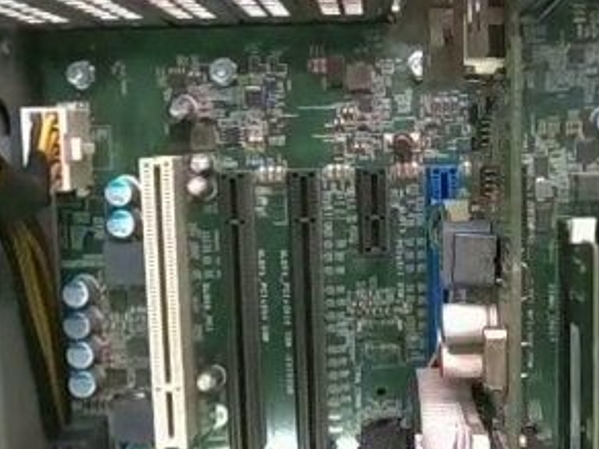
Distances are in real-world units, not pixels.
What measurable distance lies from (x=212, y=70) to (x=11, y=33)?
57 millimetres

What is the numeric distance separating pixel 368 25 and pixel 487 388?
0.454 feet

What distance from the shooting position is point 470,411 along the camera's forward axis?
0.439ft

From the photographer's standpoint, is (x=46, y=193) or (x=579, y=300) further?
(x=579, y=300)

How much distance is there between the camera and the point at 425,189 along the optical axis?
0.793ft

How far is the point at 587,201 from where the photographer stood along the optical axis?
236 mm

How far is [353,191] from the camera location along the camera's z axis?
9.64 inches

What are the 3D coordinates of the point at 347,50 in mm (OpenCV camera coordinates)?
(15, -52, 241)

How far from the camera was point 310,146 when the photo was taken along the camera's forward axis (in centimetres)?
24.5

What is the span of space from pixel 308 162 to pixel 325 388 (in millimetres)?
70

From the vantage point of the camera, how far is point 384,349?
24.8cm

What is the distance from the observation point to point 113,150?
9.86 inches

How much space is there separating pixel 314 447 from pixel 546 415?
73 millimetres

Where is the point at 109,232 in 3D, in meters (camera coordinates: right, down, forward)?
(-0.055, 0.002, 0.249)

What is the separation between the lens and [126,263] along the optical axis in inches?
9.78

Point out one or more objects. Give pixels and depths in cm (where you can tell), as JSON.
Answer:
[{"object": "gpu", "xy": [499, 226]}, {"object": "motherboard", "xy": [304, 124], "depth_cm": 24.4}]

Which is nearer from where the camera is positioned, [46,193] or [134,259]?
[46,193]
